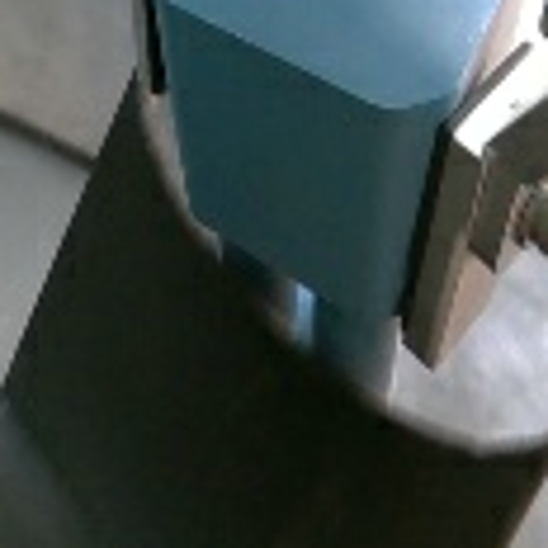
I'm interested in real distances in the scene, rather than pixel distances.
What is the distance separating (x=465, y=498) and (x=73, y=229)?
11.0 centimetres

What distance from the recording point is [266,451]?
15.4cm

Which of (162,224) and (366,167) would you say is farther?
(162,224)

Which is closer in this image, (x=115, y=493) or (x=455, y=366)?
(x=115, y=493)

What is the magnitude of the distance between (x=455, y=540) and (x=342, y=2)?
8.2 cm

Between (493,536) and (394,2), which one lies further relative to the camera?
(394,2)

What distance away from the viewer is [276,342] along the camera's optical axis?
0.156 meters

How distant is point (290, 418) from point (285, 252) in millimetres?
35

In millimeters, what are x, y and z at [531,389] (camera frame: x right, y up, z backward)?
(137, -47, -397)

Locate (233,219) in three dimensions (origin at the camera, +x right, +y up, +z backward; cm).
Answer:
(-1.0, 1.0, -17.9)

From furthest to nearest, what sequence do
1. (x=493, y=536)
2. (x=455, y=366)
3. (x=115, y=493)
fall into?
1. (x=455, y=366)
2. (x=115, y=493)
3. (x=493, y=536)

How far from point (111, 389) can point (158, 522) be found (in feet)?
0.091

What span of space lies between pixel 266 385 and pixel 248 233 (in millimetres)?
34

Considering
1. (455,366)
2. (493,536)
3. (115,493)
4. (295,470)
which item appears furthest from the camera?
(455,366)

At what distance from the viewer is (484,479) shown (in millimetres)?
132

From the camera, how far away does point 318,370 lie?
150 millimetres

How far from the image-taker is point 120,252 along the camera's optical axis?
0.181 m

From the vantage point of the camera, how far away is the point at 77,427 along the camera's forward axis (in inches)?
7.15

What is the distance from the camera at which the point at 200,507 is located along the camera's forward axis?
16.1 centimetres

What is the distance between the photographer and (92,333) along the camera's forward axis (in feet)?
0.599

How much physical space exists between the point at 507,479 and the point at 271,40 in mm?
76

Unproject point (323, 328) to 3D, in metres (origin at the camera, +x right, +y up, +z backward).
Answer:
(0.010, -0.009, -0.154)

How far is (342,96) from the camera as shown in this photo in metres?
0.142
